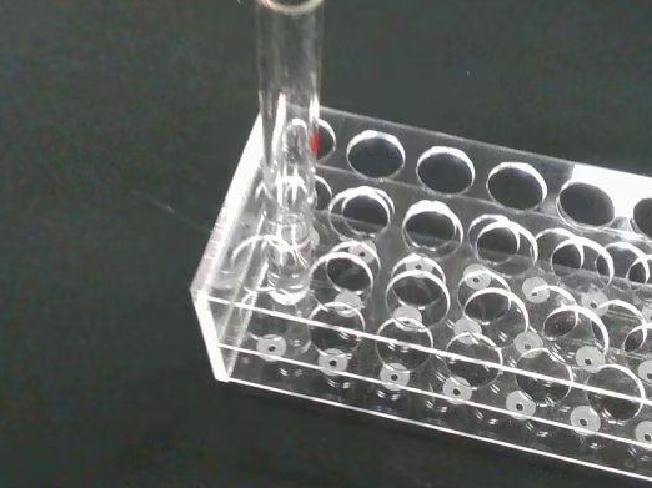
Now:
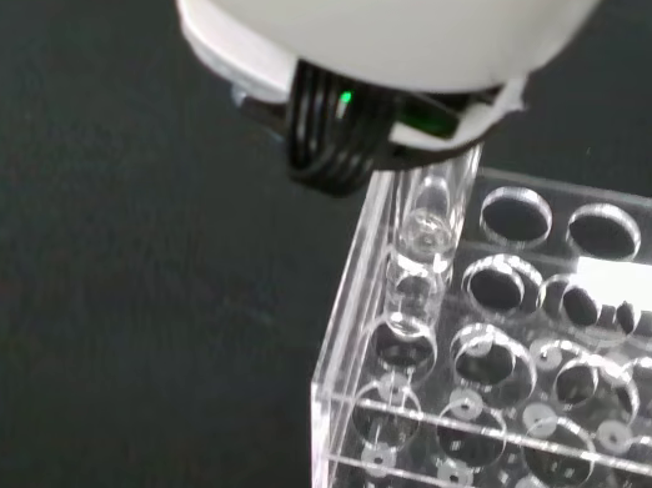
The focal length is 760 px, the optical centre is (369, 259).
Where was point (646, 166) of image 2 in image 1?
[539, 103]
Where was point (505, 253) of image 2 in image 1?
[366, 184]
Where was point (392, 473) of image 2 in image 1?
[282, 359]
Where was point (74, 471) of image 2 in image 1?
[23, 349]
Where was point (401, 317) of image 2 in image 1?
[278, 234]
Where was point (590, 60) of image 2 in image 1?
[505, 0]
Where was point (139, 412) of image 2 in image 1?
[78, 304]
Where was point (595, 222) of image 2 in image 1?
[448, 159]
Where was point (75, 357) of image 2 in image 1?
[26, 258]
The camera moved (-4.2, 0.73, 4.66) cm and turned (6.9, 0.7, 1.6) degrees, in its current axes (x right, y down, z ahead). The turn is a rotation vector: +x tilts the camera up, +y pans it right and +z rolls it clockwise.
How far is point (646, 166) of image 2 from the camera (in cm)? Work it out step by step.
Match in image 1: (539, 103)
Lens distortion: small
With the camera's turn undone = (539, 103) rotated by (-6.9, -0.7, -1.6) degrees = (523, 192)
Shift in x = 523 - 646 = -123 px
Pixels from centre = 523 - 369 = 154 px
Depth = (focal length * move right - pixels from centre * move ahead) / shift = (760 * (-4.2) - 154 * 4.66) / (-123) = (-3192 - 717.64) / (-123) = -3909.64 / (-123) = 31.8 cm
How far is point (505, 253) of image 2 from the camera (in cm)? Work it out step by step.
Match in image 1: (366, 184)
Lens distortion: small
With the camera's turn undone = (366, 184) rotated by (-6.9, -0.7, -1.6) degrees = (356, 276)
Shift in x = 356 - 505 = -149 px
Pixels from centre = 356 - 369 = -13 px
Depth = (focal length * move right - pixels from centre * move ahead) / shift = (760 * (-4.2) - (-13) * 4.66) / (-149) = (-3192 - (-60.58)) / (-149) = -3131.42 / (-149) = 21.0 cm
